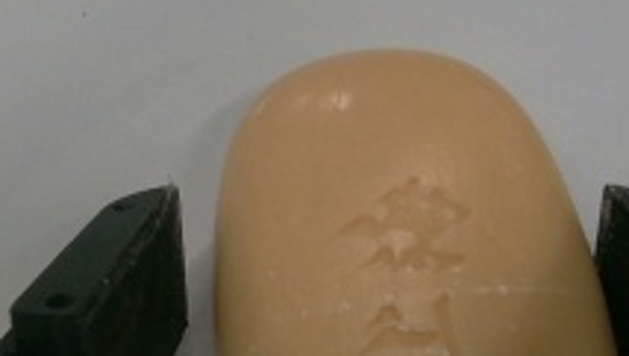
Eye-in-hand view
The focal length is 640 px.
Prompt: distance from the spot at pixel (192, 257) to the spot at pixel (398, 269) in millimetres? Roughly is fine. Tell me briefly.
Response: Roughly 36 millimeters in a straight line.

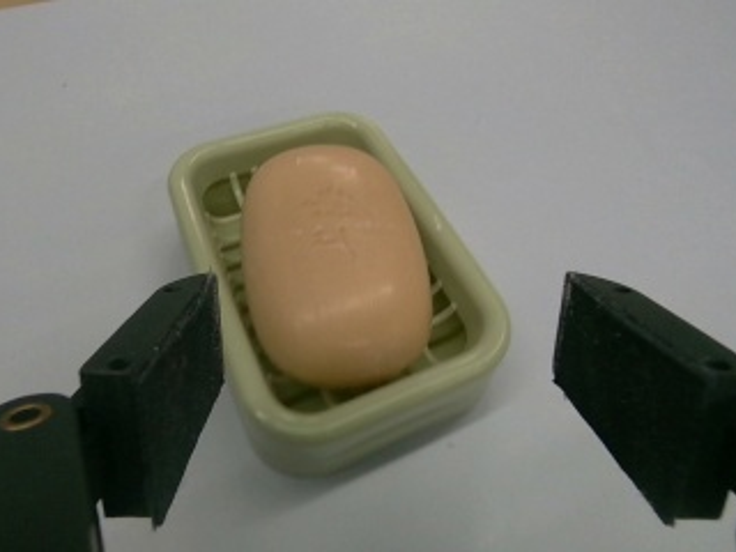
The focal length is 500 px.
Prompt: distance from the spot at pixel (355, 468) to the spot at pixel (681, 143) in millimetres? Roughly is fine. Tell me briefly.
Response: Roughly 228 millimeters in a straight line.

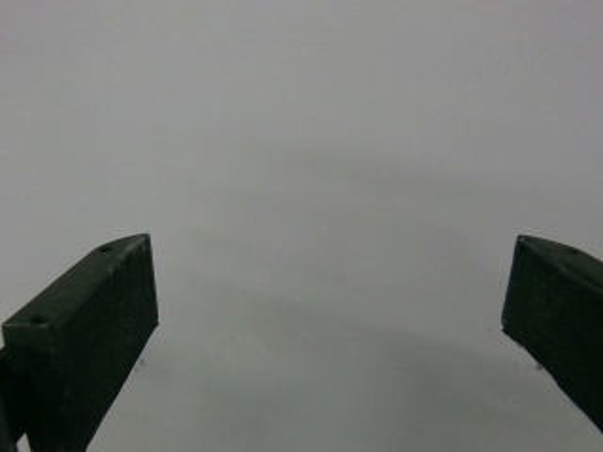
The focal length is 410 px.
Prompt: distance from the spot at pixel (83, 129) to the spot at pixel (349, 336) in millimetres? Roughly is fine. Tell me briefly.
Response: Roughly 143 millimeters in a straight line.

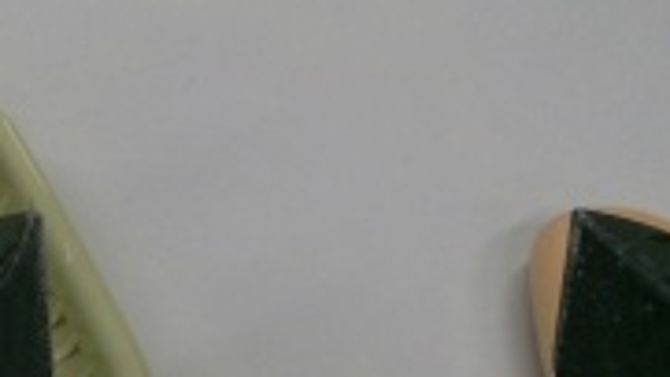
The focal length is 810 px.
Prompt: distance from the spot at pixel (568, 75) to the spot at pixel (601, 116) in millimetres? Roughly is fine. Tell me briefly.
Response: Roughly 23 millimeters in a straight line.

